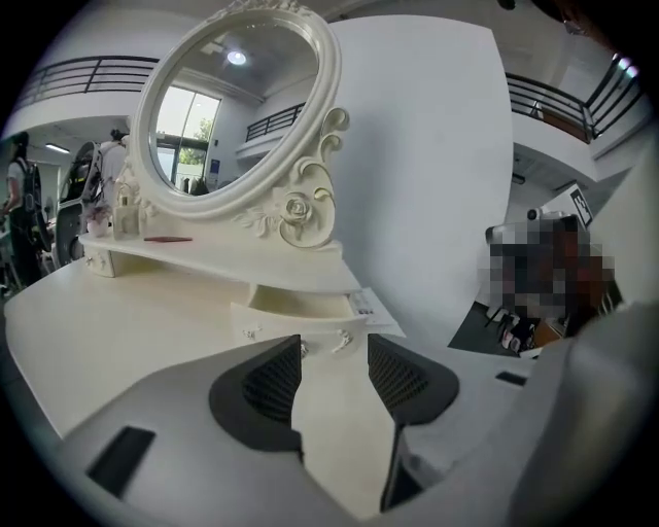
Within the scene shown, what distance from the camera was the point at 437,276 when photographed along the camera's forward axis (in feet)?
1.454

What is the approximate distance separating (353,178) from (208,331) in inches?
25.74

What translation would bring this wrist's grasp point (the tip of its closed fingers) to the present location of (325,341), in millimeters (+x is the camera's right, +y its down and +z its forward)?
(-15, 47, 74)

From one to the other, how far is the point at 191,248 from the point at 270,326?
23.8cm

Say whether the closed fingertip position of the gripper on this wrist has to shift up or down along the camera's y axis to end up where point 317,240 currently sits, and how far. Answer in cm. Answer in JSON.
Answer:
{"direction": "up", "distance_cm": 10.1}

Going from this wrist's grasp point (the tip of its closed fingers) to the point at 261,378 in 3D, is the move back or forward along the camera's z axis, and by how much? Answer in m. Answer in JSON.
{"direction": "back", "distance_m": 0.046}

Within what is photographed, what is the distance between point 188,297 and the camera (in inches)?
9.26

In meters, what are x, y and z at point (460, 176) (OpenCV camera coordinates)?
(0.393, -0.261, 0.355)

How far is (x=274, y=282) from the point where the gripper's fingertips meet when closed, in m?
0.136

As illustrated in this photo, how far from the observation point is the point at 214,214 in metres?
0.273

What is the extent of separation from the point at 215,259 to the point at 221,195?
13.9cm

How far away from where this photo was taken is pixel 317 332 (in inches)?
6.98

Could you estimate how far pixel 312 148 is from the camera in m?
0.269

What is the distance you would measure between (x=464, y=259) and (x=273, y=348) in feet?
1.758

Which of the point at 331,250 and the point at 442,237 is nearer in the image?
the point at 331,250

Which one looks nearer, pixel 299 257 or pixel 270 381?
pixel 270 381

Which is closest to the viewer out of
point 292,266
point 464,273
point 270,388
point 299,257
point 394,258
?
point 270,388

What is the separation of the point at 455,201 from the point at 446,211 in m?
0.043

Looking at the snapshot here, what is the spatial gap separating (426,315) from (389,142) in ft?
2.086

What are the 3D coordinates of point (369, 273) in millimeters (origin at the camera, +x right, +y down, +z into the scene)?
(147, 44, 592)

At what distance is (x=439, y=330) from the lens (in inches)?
17.70

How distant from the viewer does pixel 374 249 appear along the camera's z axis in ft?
1.863

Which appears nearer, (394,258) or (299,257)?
(299,257)

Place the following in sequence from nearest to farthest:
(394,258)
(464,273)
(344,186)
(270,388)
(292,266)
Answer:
(270,388) < (292,266) < (464,273) < (394,258) < (344,186)

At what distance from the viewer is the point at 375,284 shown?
58.2 centimetres

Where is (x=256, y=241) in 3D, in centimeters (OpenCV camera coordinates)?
(-16.1, -4.5, 31.4)

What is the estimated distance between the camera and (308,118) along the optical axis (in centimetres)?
23.5
